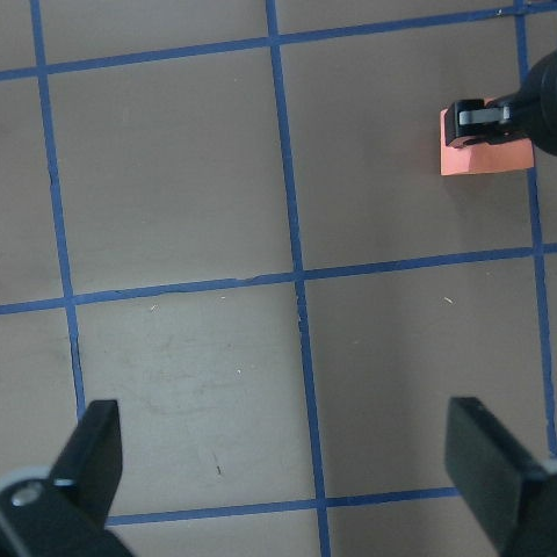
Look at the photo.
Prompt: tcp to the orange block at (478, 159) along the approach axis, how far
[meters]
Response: about 0.348 m

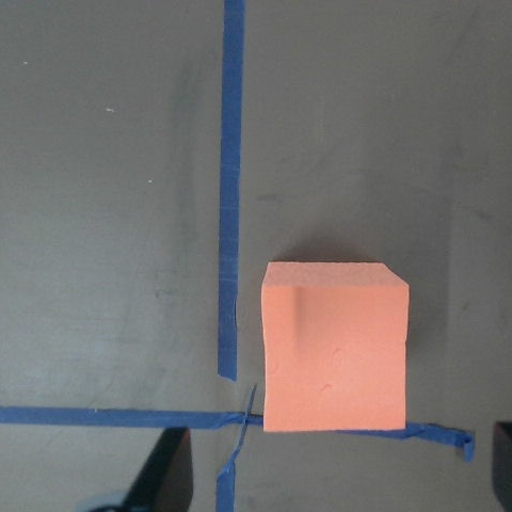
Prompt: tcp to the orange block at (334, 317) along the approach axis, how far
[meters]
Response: about 0.042 m

